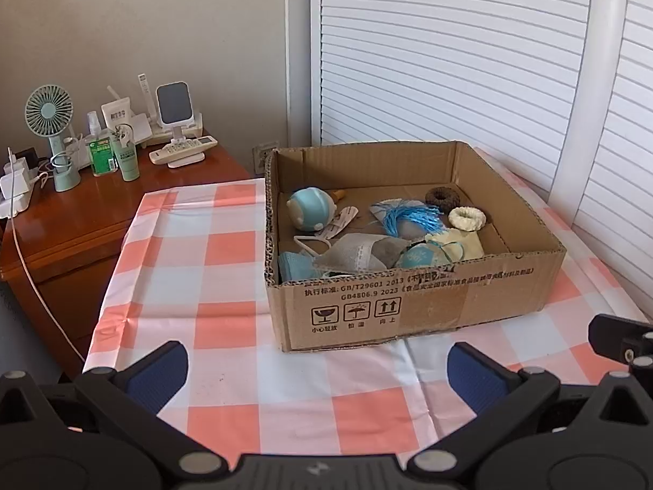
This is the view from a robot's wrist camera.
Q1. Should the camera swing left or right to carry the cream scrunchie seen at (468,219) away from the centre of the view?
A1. Left

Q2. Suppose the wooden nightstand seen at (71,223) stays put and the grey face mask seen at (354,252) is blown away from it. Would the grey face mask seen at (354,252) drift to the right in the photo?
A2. Yes

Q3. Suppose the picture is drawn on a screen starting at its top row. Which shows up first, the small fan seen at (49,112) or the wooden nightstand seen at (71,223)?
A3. The small fan

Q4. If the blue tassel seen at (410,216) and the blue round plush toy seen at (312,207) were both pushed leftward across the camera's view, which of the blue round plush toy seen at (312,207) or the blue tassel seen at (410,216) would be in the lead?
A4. The blue round plush toy

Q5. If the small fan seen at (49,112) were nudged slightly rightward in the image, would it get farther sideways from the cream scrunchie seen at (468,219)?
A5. No

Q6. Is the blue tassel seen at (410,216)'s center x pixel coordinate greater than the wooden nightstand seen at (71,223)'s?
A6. Yes

